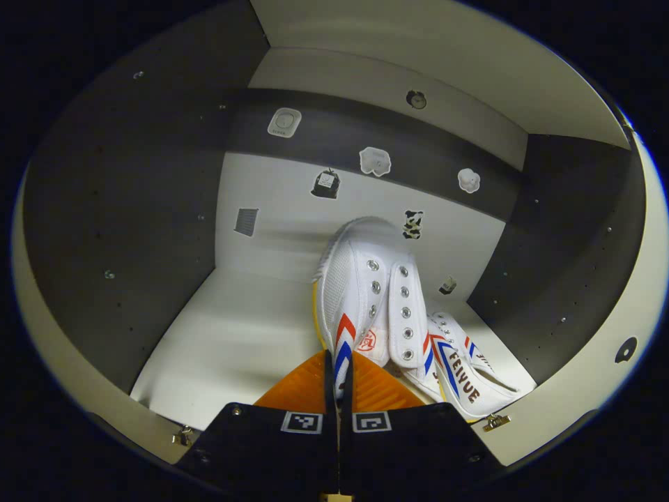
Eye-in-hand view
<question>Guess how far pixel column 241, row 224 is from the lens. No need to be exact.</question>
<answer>29 cm</answer>
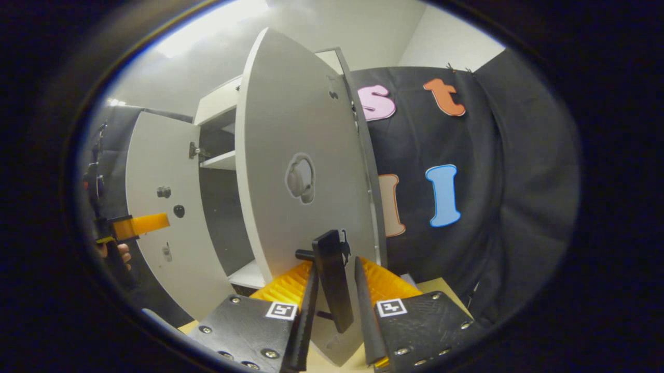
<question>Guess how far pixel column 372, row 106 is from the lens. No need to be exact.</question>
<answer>67 cm</answer>
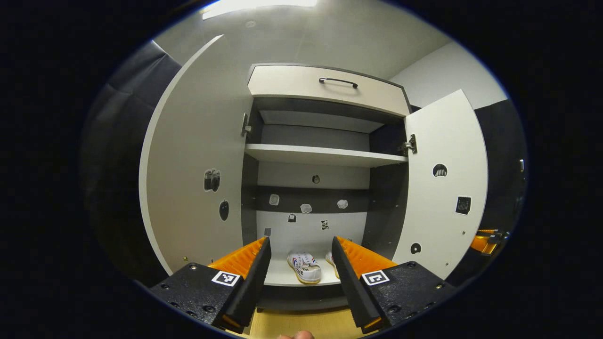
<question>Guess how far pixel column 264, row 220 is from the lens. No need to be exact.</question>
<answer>66 cm</answer>
